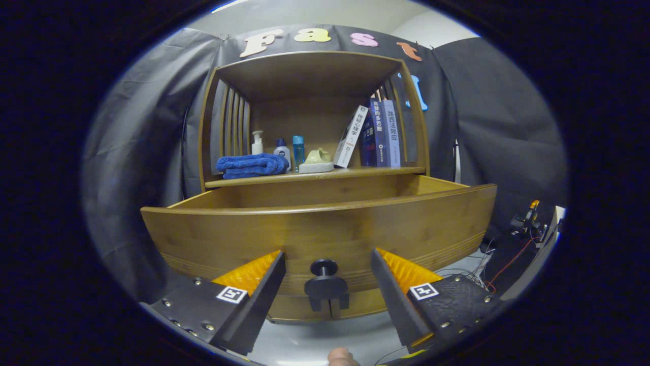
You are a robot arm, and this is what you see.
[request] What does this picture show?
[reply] A two-jawed gripper faces a wooden cabinet with an open drawer, above which a shelf holds a folded towel, bottles and books.
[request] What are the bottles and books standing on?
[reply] They are standing on a wooden shelf.
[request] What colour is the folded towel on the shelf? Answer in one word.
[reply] Blue
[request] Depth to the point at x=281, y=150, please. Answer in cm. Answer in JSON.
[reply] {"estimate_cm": 58.8}
